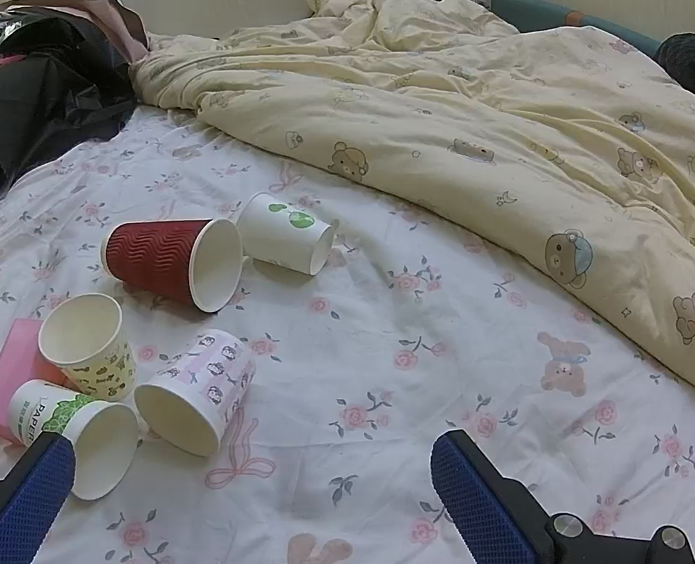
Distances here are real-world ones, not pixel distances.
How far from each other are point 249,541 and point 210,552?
2.6 cm

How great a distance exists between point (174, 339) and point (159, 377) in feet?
0.37

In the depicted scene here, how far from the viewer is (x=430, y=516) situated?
0.25 metres

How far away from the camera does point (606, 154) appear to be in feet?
1.67

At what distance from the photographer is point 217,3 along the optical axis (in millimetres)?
1277

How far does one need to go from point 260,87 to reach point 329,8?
702 millimetres

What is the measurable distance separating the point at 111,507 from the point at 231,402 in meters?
0.12

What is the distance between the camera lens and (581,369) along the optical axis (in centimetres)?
32.4

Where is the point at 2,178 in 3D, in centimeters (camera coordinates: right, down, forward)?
(-56.1, -18.9, 54.3)

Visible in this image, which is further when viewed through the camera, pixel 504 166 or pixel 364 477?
pixel 504 166

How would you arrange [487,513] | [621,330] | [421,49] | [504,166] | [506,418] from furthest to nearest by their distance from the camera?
[421,49], [504,166], [621,330], [506,418], [487,513]

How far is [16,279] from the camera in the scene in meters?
0.40

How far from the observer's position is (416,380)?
33.3cm

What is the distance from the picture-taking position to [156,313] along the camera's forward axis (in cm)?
38.5

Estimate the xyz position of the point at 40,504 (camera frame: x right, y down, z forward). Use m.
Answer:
(-0.070, 0.053, 0.073)

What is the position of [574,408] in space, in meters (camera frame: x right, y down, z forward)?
(0.183, 0.092, 0.299)

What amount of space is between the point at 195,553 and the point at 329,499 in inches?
3.71

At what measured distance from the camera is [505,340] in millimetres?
353

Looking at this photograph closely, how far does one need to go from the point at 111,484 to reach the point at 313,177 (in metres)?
0.44

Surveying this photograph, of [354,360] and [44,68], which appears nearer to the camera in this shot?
[354,360]

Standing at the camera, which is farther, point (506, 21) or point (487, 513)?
point (506, 21)

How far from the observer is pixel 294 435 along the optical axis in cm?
29.4

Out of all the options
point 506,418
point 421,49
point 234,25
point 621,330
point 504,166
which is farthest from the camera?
point 234,25
